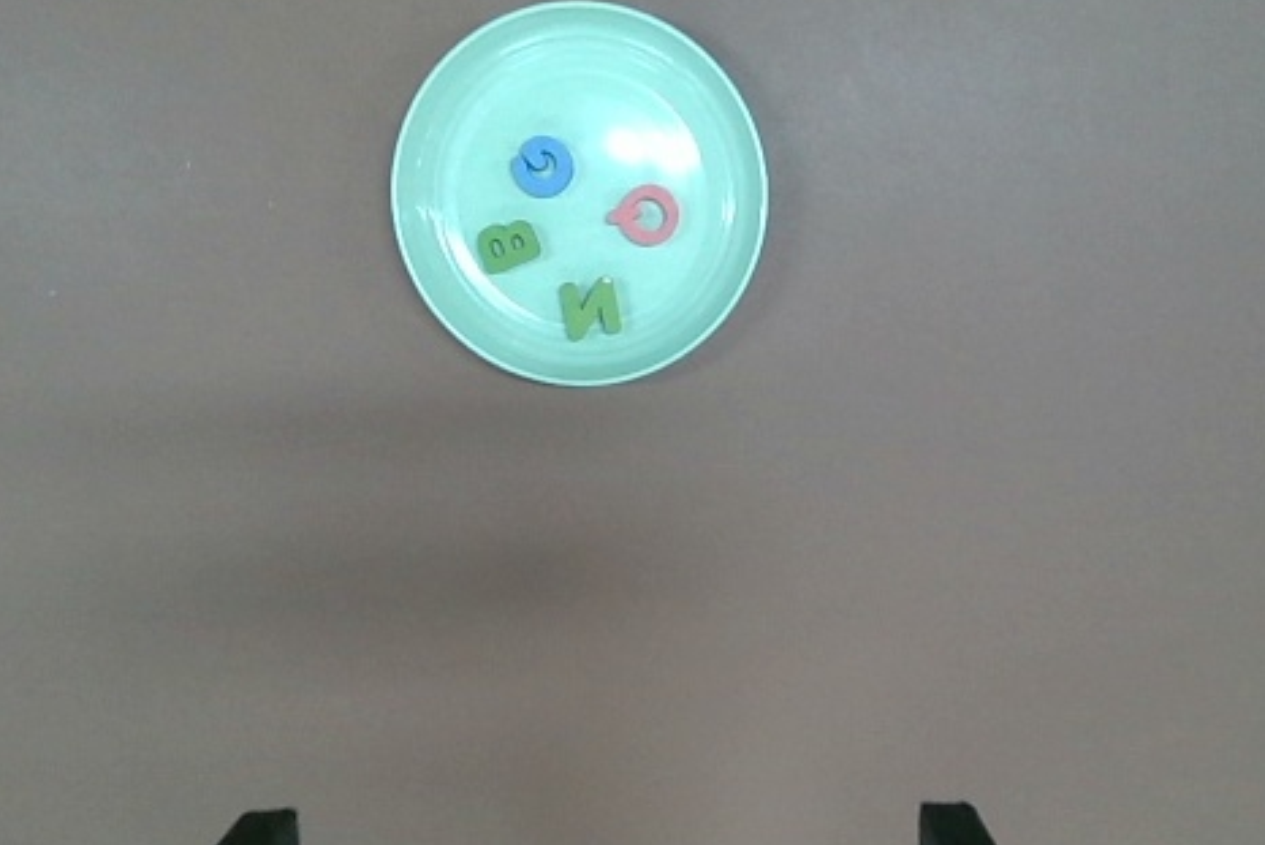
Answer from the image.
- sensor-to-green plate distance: 0.558 m.
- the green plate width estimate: 0.198 m.
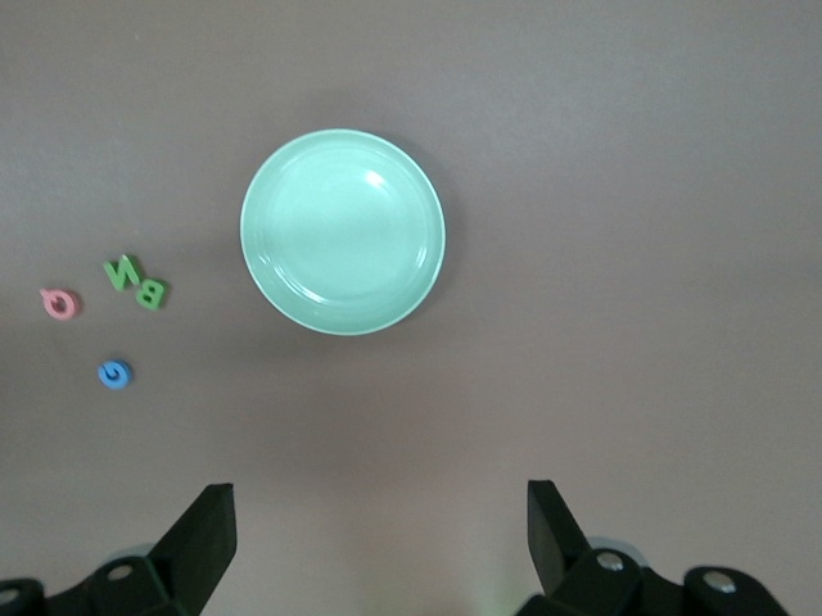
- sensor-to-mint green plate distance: 0.498 m.
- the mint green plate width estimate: 0.197 m.
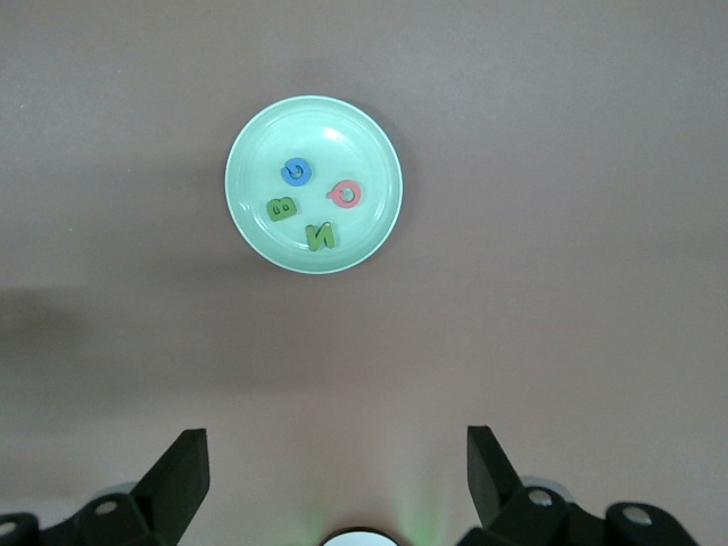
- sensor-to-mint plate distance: 0.515 m.
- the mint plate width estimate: 0.198 m.
